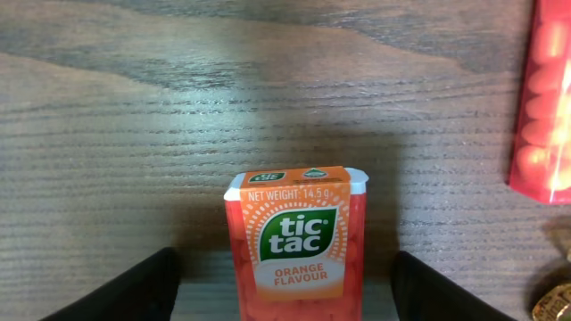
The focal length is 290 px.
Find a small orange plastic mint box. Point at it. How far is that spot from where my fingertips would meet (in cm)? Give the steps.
Where the fingertips would meet: at (280, 268), depth ≈ 9.6 cm
Small orange plastic mint box: at (296, 208), depth ≈ 7.8 cm
Forward = object depth − fingertip depth = 7.8 − 9.6 = -1.8 cm
Right of the fingertips ≈ 0.4 cm
Down from the fingertips ≈ -2.3 cm
Straight-line distance = √(forward² + right² + down²) = √((-1.8)² + 0.4² + (-2.3)²) = 2.9 cm
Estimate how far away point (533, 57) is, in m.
0.079
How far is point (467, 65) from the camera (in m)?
0.081
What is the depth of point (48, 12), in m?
0.081
